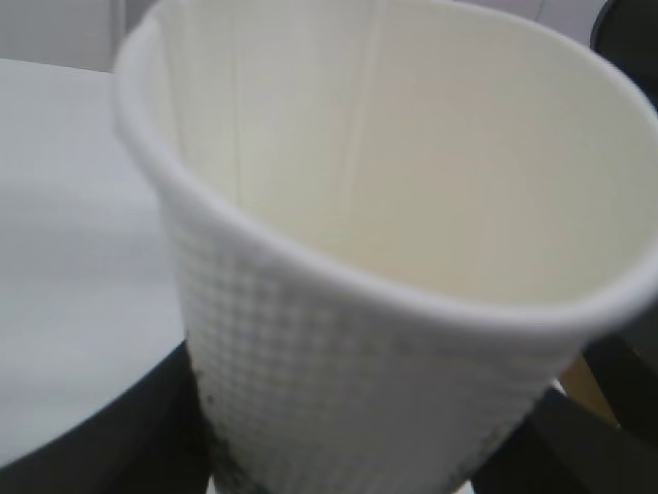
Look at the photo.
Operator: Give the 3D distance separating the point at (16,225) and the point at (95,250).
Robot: Around 4.5 cm.
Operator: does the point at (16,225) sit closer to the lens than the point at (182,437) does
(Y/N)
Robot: N.
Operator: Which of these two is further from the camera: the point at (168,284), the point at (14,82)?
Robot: The point at (14,82).
